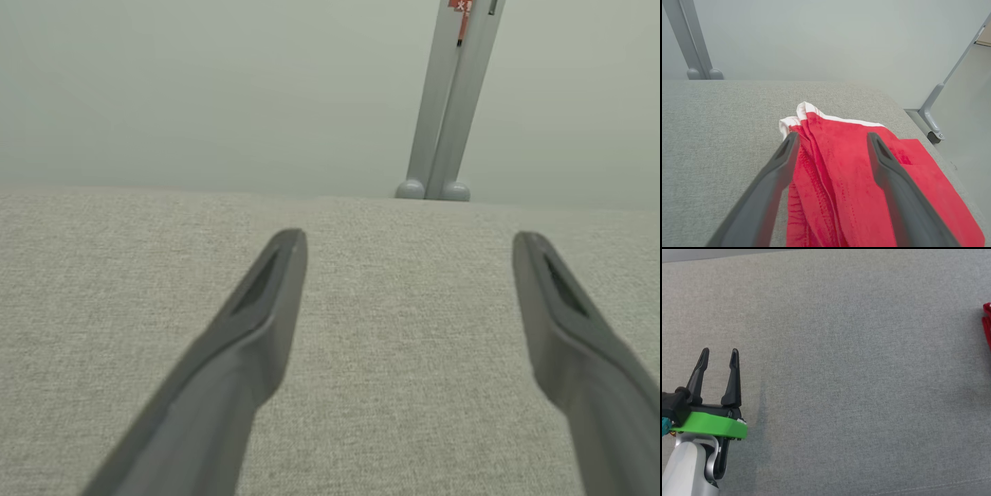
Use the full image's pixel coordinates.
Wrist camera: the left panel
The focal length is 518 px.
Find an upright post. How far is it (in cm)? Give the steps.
Location: (465, 67)
Endpoints: (436, 19), (497, 32)
Size in pixels = √((497 − 436)² + (32 − 19)²) = 62 px
Real size ≈ 7.7 cm
Distance = focal length × real size / size in pixels = 518 × 7.7 / 62 = 64.3 cm
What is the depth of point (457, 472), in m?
0.196
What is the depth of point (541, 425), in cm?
22.0
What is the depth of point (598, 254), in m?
0.362
